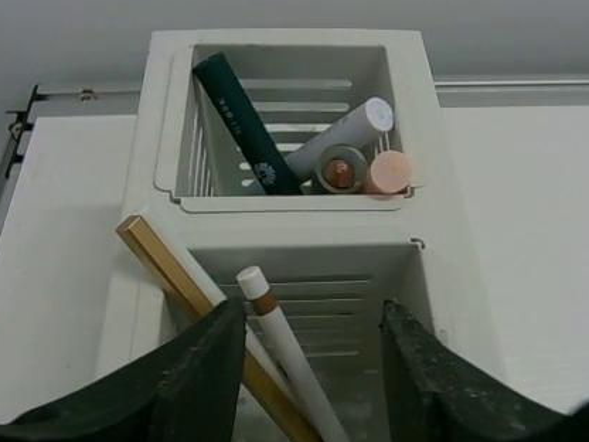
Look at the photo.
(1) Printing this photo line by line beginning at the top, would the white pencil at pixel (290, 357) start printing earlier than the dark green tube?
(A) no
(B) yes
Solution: A
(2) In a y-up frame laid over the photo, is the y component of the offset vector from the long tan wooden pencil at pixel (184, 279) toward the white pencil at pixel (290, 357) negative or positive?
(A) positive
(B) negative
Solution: B
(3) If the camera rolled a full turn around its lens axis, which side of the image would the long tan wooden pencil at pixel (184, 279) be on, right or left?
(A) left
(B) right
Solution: A
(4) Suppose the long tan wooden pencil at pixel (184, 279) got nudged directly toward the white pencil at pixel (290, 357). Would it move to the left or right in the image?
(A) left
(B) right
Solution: B
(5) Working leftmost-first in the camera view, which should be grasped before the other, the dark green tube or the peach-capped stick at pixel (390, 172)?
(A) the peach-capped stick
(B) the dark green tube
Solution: B
